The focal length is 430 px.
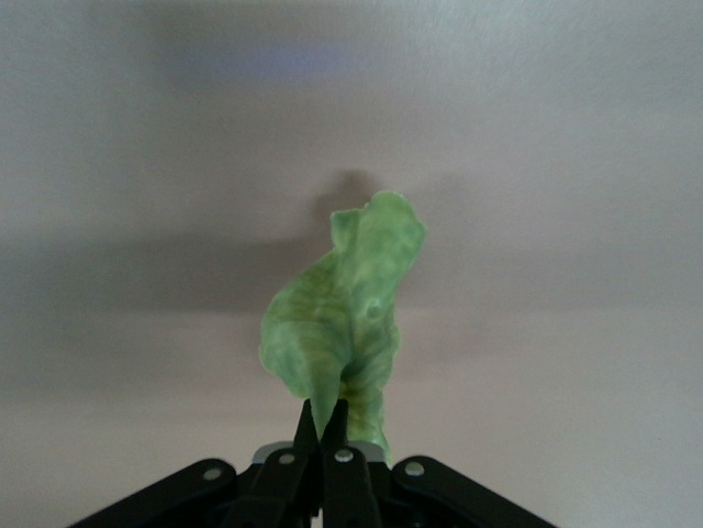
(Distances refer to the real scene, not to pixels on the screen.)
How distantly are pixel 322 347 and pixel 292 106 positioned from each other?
0.099 meters

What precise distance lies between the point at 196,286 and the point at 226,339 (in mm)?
37

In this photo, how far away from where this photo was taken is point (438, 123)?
179mm

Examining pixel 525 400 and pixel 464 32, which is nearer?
pixel 464 32

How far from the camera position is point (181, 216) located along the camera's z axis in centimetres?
19.8

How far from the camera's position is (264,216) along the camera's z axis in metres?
0.199

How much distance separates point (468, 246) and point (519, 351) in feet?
0.261

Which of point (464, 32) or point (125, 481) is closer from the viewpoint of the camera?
point (464, 32)

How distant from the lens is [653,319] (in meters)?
0.236

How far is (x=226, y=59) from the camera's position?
0.542 ft

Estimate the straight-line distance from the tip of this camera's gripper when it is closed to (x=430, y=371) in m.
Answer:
0.105

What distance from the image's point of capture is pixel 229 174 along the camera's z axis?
0.618 feet

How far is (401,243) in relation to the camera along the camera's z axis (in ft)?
0.517

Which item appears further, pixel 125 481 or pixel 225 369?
pixel 125 481

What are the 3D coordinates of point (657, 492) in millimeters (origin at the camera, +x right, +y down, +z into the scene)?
(232, 173, 323)

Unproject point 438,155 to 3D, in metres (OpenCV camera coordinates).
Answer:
(0.037, -0.048, 0.186)

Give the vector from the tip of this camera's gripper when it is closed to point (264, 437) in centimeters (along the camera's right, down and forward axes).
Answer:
(-4.8, 5.3, 11.5)

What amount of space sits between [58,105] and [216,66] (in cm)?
6.8

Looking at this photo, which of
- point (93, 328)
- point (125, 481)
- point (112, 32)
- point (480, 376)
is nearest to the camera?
point (112, 32)

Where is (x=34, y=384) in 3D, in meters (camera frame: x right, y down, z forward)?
(-0.190, 0.070, 0.250)

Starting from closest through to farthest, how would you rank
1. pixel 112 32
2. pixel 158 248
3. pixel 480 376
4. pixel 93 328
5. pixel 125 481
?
pixel 112 32
pixel 158 248
pixel 93 328
pixel 480 376
pixel 125 481

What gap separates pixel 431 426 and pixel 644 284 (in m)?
0.151

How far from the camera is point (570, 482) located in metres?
0.314

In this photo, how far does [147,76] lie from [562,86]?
0.168 metres

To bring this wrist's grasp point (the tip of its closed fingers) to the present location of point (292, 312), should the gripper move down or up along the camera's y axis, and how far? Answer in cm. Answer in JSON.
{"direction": "up", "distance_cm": 4.3}

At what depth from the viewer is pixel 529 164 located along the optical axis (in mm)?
189

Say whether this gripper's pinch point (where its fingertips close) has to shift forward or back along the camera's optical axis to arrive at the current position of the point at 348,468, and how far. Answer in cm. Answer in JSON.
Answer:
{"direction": "back", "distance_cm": 5.4}
